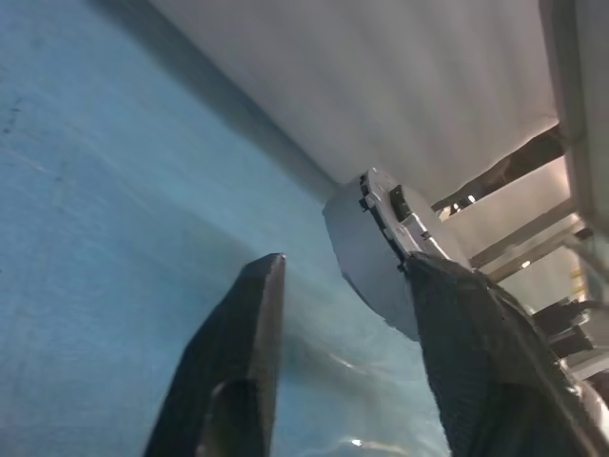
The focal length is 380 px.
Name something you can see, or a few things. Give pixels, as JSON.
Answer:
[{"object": "housing", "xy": [370, 243]}]

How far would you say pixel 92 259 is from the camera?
160mm

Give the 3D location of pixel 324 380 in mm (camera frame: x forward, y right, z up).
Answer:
(260, 14, -104)

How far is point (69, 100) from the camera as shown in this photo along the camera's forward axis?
22.4cm

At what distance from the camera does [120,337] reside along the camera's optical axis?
0.15 metres

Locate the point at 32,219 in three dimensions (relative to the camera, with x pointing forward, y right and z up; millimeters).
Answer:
(149, -109, 5)

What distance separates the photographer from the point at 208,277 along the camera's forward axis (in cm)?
22.1

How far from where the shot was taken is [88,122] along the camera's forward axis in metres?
0.22

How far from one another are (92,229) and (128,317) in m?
0.05

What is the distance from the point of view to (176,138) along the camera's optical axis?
30.7 centimetres

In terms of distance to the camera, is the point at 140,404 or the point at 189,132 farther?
the point at 189,132

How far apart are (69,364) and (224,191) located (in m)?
0.21

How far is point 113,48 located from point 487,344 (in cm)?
36.3

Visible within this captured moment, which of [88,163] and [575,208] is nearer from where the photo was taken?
[88,163]

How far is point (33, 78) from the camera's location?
0.21 meters

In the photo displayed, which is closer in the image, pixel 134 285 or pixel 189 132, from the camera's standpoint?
pixel 134 285

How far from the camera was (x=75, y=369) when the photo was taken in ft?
0.41

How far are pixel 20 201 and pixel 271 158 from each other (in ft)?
1.16
